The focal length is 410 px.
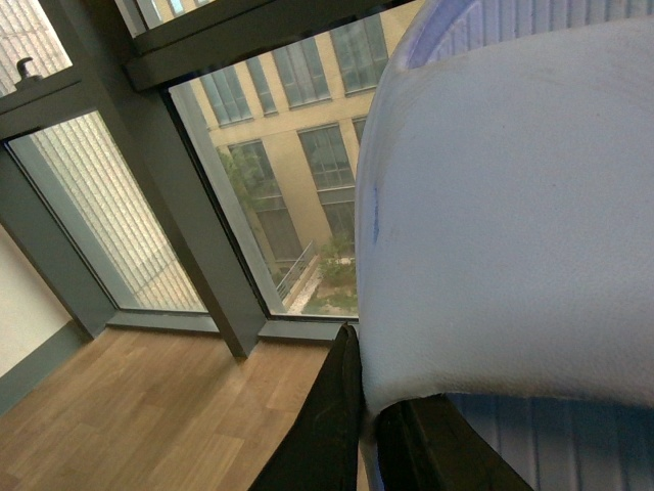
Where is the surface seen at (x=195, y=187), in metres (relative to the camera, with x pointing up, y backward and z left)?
(0.156, -0.997, 0.320)

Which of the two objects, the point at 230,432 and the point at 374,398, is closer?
the point at 374,398

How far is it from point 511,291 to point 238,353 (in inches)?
48.04

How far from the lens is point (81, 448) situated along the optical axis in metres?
1.123

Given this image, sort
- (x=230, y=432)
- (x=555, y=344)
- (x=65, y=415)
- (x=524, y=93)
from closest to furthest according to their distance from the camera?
1. (x=555, y=344)
2. (x=524, y=93)
3. (x=230, y=432)
4. (x=65, y=415)

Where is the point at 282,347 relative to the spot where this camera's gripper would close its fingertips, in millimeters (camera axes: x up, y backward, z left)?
(-275, -1160, 145)

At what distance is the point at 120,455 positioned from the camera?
1.057 m

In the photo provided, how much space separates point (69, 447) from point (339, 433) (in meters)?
1.400

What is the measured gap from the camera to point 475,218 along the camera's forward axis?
0.243 feet

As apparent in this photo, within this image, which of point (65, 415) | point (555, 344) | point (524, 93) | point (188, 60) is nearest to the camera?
point (555, 344)

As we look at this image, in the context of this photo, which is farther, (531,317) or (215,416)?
(215,416)

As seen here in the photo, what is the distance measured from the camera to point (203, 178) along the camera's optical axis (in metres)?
1.005

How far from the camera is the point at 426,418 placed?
2.64 inches

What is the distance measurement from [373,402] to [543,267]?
38 mm

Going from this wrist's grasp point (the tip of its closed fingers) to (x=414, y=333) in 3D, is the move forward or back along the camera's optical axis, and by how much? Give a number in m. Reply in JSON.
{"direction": "back", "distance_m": 0.029}

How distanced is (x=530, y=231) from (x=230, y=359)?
4.292 feet

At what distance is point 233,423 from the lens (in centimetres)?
104.1

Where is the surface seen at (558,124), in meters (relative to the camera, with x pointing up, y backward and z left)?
(0.026, -0.081, -0.047)

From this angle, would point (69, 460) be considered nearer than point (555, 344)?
No

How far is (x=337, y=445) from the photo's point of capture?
0.062m

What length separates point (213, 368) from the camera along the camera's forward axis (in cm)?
127.0

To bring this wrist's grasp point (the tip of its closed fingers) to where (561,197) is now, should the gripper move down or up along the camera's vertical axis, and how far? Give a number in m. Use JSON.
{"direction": "up", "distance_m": 0.031}

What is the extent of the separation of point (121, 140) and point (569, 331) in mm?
959

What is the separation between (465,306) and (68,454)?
1391 mm

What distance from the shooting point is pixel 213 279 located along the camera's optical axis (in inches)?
42.36

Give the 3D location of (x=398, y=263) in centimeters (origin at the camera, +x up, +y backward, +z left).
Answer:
(-0.2, -7.8, -1.4)

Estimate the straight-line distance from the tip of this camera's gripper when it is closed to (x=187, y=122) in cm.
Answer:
94.7
